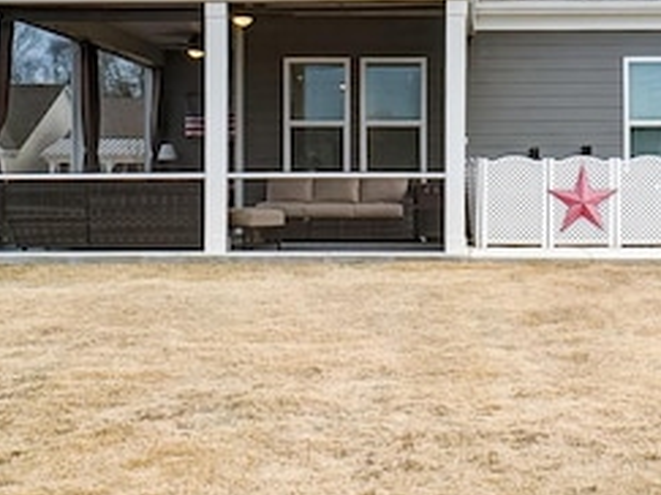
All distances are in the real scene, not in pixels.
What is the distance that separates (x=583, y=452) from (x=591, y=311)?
3063 millimetres

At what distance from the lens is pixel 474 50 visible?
11367 millimetres

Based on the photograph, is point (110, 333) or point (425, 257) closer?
point (110, 333)

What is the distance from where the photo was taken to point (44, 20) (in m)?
10.7

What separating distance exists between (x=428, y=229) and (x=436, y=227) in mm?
97

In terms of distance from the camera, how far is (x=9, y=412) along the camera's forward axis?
508 centimetres

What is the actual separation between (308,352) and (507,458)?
2195 mm

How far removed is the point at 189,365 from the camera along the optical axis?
19.0 feet

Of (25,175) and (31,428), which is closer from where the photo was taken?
(31,428)

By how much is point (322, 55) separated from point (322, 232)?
276cm

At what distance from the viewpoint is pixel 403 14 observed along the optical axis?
11519 millimetres

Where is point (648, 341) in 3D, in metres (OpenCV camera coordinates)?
(2.05, 0.61, 5.99)

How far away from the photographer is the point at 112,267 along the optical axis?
9.70 meters

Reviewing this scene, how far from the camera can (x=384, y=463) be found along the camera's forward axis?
13.3ft

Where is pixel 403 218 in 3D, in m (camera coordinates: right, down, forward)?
(0.82, -0.32, 10.50)

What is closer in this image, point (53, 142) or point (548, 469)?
point (548, 469)

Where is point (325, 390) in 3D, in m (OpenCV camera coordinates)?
(-0.01, 0.74, 5.19)

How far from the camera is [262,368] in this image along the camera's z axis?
5.67m

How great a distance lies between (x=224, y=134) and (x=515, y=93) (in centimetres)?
379

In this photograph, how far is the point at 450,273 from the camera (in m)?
8.82

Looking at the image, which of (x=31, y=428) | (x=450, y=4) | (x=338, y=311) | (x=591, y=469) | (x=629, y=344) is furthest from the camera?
(x=450, y=4)

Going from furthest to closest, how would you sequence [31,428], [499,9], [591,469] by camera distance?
[499,9]
[31,428]
[591,469]

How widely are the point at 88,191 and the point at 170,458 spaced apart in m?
6.39
